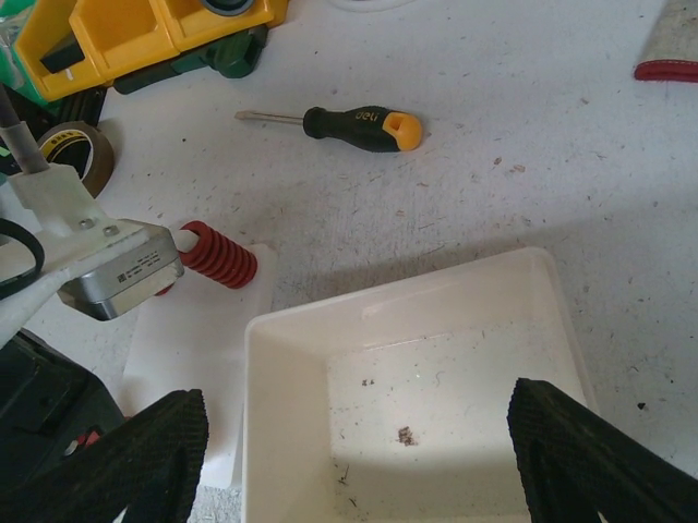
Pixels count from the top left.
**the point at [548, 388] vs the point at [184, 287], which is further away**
the point at [184, 287]

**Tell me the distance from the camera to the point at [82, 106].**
51.4 centimetres

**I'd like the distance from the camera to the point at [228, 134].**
39.4 centimetres

